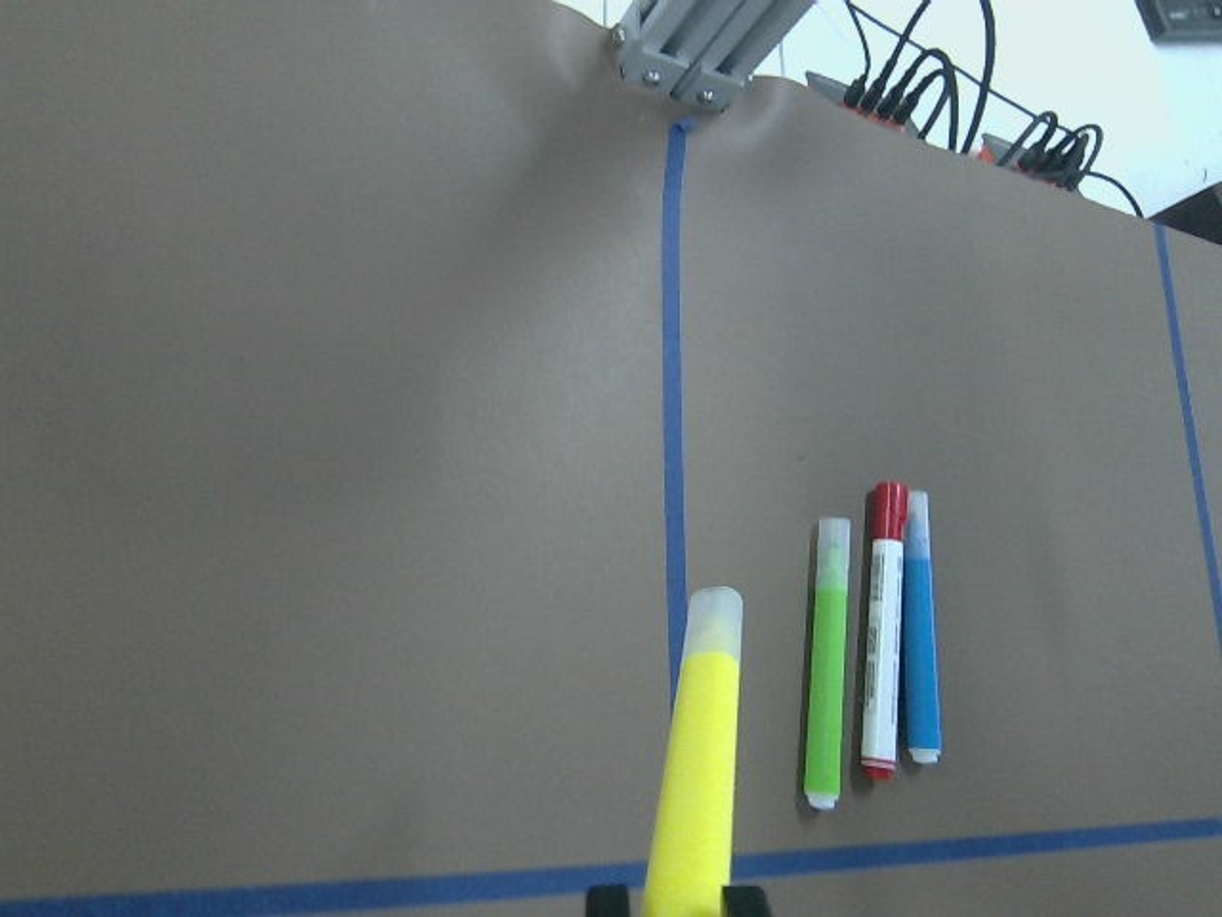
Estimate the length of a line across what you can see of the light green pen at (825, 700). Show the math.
Physical span: about 13.6 cm
Edges: (821, 809), (832, 519)
Span in the image = sqrt((832 - 821)^2 + (809 - 519)^2) = 290 px
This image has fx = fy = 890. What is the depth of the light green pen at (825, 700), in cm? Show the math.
Depth = focal length * physical span / span in the image = 890 * 13.6 / 290 = 41.7 cm
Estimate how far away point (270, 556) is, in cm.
33.6
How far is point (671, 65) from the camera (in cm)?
45.0
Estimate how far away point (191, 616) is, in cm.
32.0
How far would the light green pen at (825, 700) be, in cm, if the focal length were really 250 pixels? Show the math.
Depth = focal length * physical span / span in the image = 250 * 13.6 / 290 = 11.7 cm
